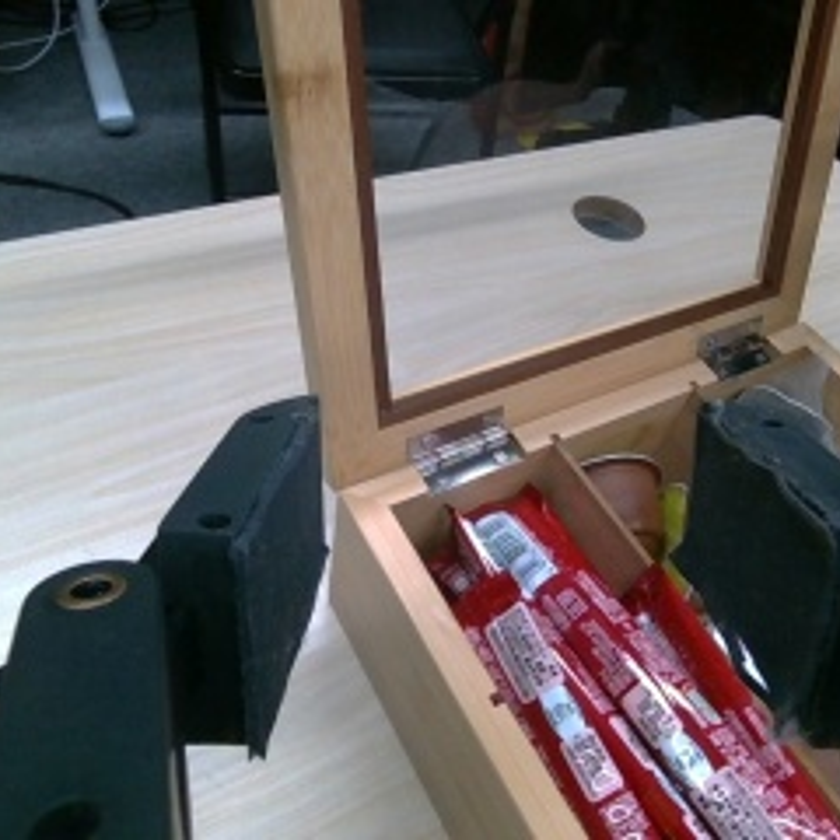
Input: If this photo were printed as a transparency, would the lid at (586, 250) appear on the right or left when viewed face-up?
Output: right
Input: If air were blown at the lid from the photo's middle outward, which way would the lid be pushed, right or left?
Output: right
